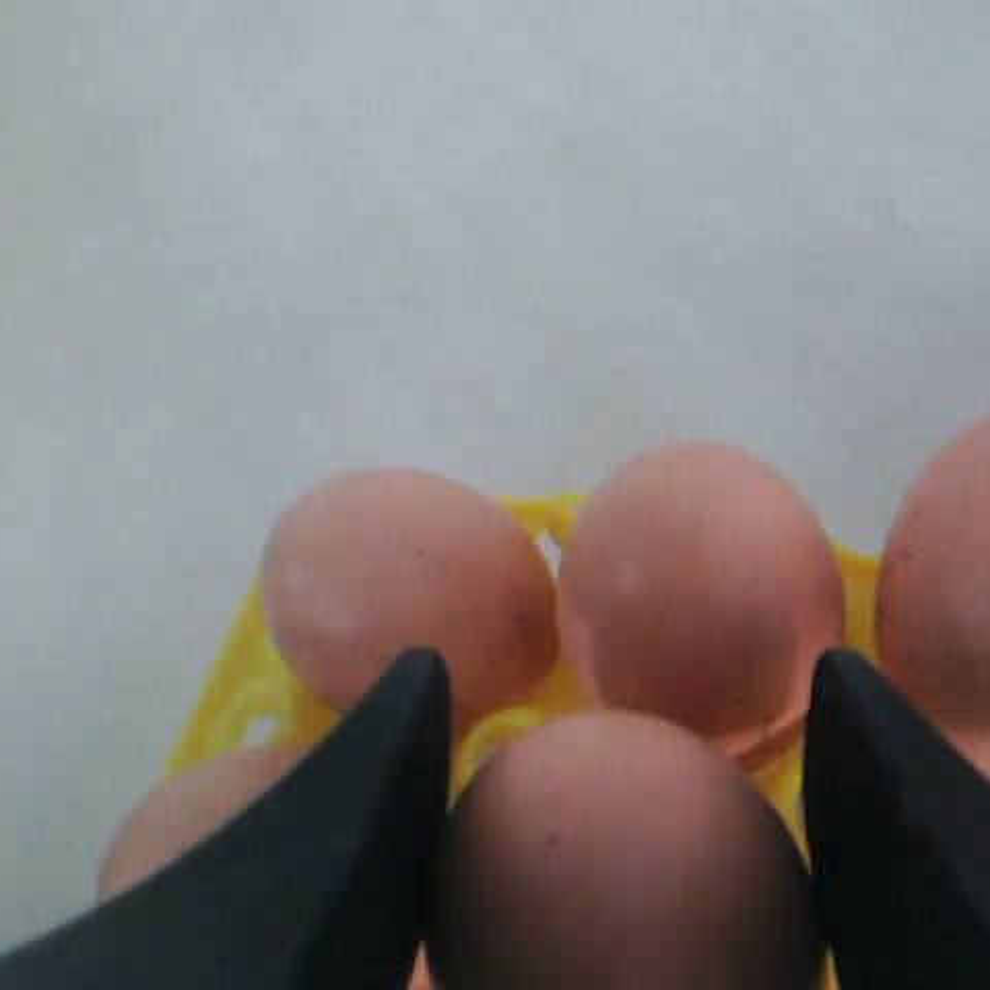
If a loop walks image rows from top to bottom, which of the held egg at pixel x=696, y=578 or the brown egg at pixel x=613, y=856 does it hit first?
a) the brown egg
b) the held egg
b)
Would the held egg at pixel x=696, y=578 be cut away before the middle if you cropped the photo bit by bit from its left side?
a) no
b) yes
a)
